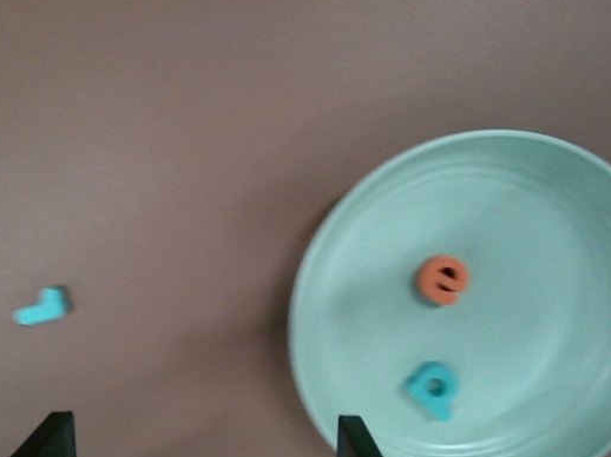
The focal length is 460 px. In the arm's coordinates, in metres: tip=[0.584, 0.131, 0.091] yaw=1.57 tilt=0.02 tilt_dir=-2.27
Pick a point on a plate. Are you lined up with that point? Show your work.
Plate: at (520, 211)
Spot straight below the gripper: (221, 348)
Error right in the picture ≈ 0.163 m
Error up in the picture ≈ 0.074 m
Picture right, in the arm's axes = (cos(yaw), sin(yaw)) = (cos(1.57), sin(1.57)) = (0.001, 1.000)
Picture up, in the arm's axes = (-sin(yaw), cos(yaw)) = (-1.000, 0.001)
Move = error right * picture right + error up * picture up = 0.163 * (0.001, 1.000) + 0.074 * (-1.000, 0.001) = (-0.074, 0.163) m
Goal = tip + move = (0.584, 0.131) + (-0.074, 0.163) = (0.510, 0.294) m
Distance to move = sqrt((-0.074)^2 + 0.163^2) = 0.179 m
Lined up (within 0.02 m)? 0.179 >= 0.02, so no
